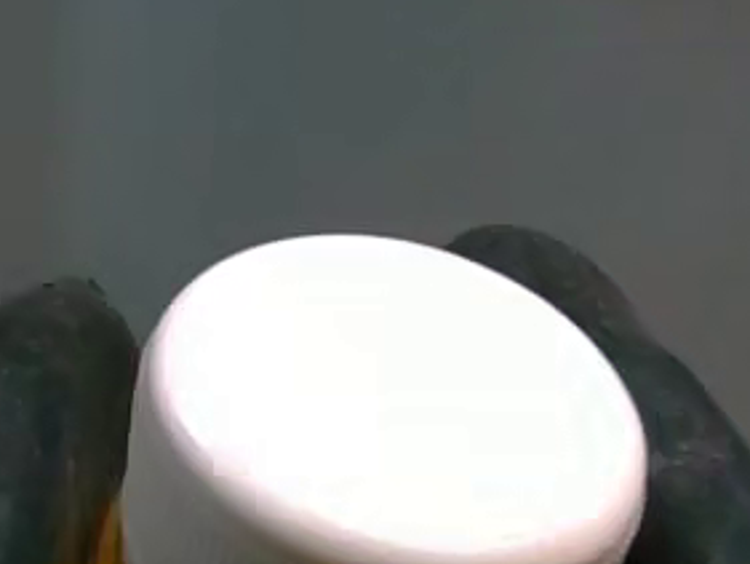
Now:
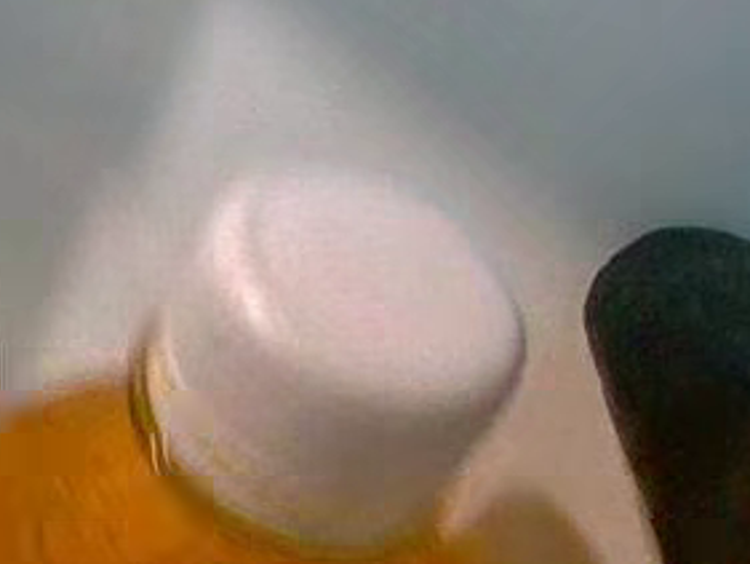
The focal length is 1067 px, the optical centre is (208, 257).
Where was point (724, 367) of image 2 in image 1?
on the gripper
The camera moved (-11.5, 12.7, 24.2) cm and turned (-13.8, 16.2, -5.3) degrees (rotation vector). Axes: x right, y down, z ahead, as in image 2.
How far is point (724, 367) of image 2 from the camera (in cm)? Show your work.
In image 1: it moves with the camera, so can't triangulate
Estimated depth ≈ 7.7 cm
